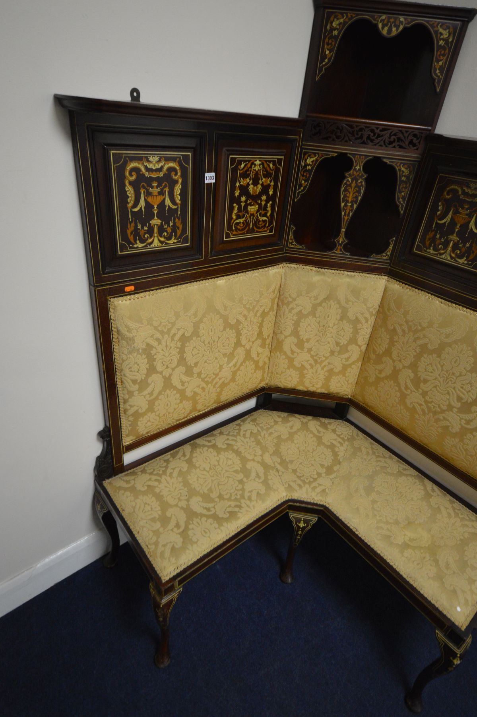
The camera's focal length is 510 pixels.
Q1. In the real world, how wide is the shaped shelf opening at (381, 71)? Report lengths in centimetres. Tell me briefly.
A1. The shaped shelf opening at (381, 71): about 39 centimetres.

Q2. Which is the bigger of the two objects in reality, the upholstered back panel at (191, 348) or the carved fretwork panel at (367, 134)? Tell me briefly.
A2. Probably the upholstered back panel.

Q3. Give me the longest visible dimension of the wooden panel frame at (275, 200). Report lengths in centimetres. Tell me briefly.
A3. 35 centimetres.

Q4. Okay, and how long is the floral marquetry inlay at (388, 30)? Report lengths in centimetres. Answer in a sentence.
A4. I make the floral marquetry inlay at (388, 30) about 36 centimetres.

